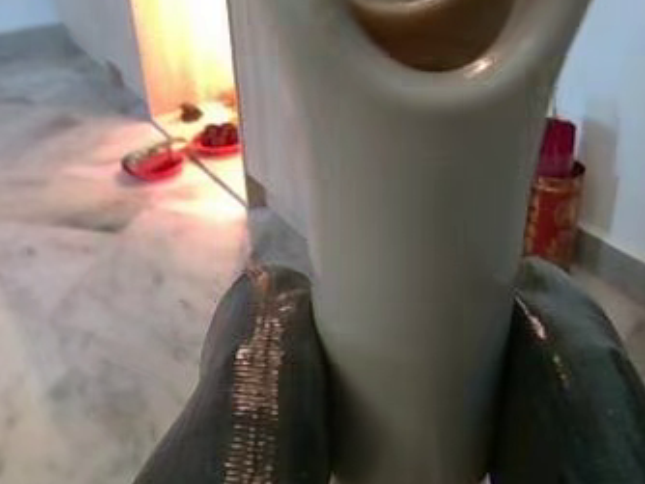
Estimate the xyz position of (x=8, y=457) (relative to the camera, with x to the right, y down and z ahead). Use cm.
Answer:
(-45.2, 31.3, 114.2)

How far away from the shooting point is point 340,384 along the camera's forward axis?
0.079 meters

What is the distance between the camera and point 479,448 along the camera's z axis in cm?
8.9

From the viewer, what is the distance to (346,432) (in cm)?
8.1

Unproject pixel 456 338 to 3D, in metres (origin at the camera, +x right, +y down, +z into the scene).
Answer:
(0.013, 0.009, 0.075)

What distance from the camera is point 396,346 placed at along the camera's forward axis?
0.074 m

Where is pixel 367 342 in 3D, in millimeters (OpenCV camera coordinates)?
(4, 10, 75)

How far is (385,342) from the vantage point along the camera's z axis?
0.244 ft

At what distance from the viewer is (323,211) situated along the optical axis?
7.3 cm

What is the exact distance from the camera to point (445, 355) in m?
0.075

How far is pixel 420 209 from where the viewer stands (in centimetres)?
6.7

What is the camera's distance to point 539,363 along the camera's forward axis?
80mm

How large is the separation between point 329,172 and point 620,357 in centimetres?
3.8

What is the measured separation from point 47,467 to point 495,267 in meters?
1.168
